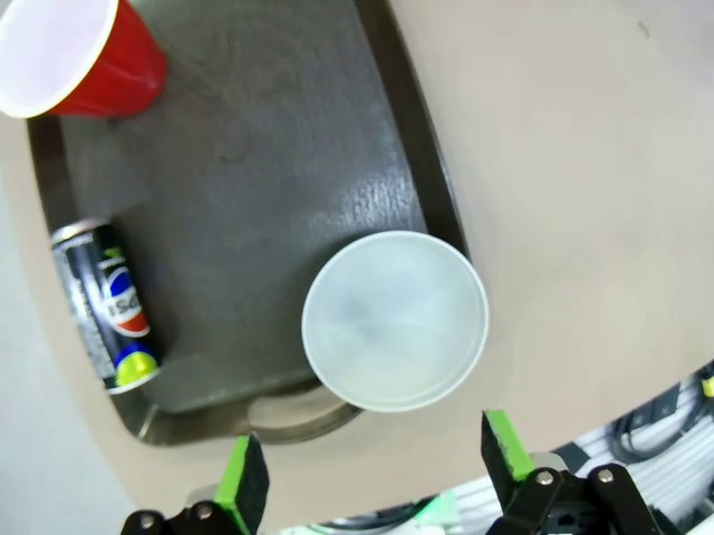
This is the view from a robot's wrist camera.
[request] What's the camera depth reading for the bowl located at (395,321) (mm)? A rough figure will do.
[reply] 289
[request] What distance separates the cup located at (77,56) from the camera (mm)? A rough figure will do.
[reply] 149
[request] is the spot at (563,265) further away than 200 millimeters from cam
[reply] Yes.
[request] Determine whether the spot at (333,232) is positioned farther from the camera than the spot at (393,475).
[reply] No.
[request] Along the viewing direction, how far away is the spot at (470,185) (mm)? A rough figure will do.
[reply] 294
[request] Let me know the depth of the spot at (333,132). Measure in mm. A rough figure will do.
[reply] 272
[request] please estimate depth for the spot at (131,110)
Measure in mm. A rough figure will do.
[reply] 244
[request] Work out how far the spot at (393,475) is from the bowl located at (395,321). Measure in mm. A rough figure will do.
[reply] 150
